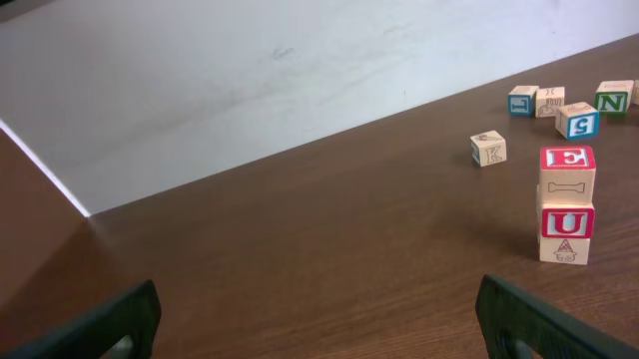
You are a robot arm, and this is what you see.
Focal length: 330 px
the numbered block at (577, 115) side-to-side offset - 294 millimeters right.
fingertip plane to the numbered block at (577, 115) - 291 millimeters.
